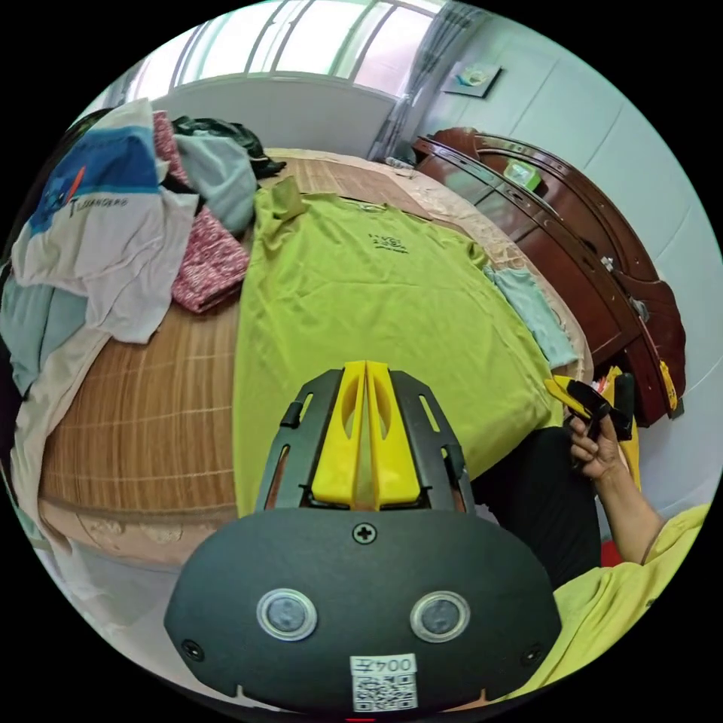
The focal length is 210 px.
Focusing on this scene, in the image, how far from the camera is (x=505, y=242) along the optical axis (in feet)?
3.18

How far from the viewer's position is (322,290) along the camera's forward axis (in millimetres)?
439

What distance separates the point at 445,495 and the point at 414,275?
0.61 meters

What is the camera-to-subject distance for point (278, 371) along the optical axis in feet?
1.05

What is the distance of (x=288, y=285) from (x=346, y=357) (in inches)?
8.16

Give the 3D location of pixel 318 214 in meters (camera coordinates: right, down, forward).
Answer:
(-0.160, -0.513, 0.590)

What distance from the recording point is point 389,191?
100.4 cm

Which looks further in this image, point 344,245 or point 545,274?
point 545,274

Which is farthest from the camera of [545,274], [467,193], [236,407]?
[467,193]

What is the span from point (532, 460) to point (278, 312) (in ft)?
2.15

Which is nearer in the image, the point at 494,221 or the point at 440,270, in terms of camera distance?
the point at 440,270

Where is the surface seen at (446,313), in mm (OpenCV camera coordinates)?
(216, -145, 531)

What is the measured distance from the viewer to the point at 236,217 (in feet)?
1.40

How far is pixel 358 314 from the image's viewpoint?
1.429 feet

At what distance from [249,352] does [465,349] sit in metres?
0.46

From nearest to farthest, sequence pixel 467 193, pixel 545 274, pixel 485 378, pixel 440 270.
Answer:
pixel 485 378
pixel 440 270
pixel 545 274
pixel 467 193

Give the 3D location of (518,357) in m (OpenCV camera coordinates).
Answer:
(0.461, -0.032, 0.543)

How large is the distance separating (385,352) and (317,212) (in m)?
0.56

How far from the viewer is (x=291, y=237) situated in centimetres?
49.8

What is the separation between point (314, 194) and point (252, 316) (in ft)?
2.20

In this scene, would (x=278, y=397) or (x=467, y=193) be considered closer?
(x=278, y=397)

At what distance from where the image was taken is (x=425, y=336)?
18.29 inches

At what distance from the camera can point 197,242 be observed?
0.34 m
